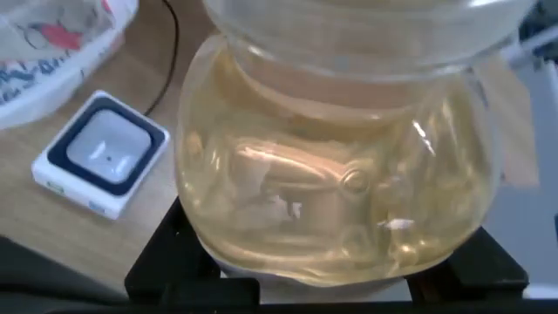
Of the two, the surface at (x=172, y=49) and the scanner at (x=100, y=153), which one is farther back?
the surface at (x=172, y=49)
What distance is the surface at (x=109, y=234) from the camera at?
35.5 cm
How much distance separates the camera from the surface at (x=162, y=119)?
42.1 cm
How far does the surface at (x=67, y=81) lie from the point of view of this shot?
29.0 cm
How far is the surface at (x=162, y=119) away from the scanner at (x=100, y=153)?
11.8 cm
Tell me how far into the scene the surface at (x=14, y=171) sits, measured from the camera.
31.7 cm
